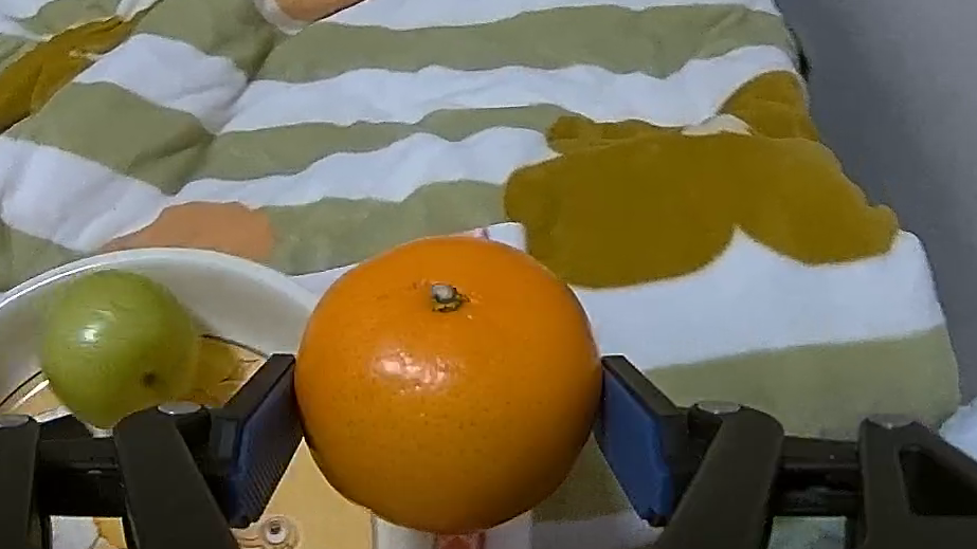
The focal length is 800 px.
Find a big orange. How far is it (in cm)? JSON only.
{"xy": [446, 365], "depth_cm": 11.3}
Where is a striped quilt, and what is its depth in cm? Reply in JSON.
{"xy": [311, 46], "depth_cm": 71.5}
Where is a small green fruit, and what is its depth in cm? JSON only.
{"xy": [123, 342], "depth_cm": 22.7}
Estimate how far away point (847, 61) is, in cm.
82.9
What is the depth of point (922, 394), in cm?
34.5
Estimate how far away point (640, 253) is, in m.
0.41
